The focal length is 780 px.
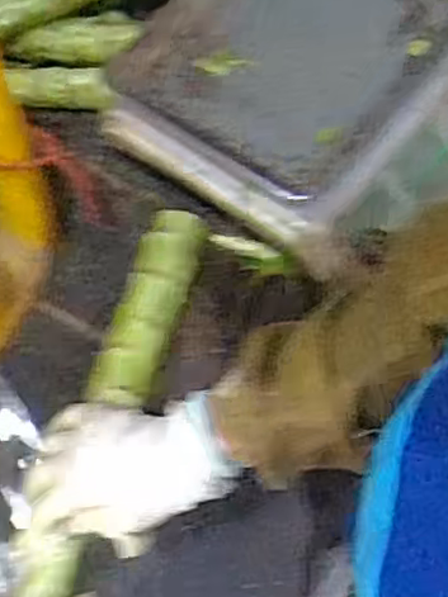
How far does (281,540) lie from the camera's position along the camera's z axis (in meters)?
0.593

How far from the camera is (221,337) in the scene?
0.692m

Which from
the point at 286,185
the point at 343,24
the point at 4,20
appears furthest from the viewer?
the point at 4,20

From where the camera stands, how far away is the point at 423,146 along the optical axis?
0.692 meters

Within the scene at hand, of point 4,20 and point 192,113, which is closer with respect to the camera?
point 192,113

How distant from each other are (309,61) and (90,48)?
0.268m

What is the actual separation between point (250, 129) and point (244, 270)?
5.05 inches

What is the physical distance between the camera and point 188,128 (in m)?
0.677

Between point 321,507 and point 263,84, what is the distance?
36.1 cm

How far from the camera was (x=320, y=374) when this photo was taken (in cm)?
51.2

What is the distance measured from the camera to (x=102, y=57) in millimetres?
836

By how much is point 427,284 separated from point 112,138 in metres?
0.398

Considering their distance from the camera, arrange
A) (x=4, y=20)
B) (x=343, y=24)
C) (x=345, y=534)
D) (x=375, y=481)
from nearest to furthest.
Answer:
(x=375, y=481) → (x=345, y=534) → (x=343, y=24) → (x=4, y=20)

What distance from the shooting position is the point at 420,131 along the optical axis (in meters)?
0.687

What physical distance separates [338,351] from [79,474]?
204 mm

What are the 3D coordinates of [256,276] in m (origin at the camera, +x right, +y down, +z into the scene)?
(0.030, -0.020, 0.717)

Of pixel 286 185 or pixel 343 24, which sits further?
pixel 343 24

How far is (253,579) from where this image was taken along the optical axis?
59.4 cm

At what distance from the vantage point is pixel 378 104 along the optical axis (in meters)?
0.668

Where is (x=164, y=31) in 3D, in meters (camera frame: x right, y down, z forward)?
(-0.056, -0.251, 0.718)

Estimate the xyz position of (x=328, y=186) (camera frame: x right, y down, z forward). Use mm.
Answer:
(85, -93, 647)

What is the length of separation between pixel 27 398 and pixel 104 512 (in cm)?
16.2

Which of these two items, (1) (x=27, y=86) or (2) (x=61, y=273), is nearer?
(2) (x=61, y=273)
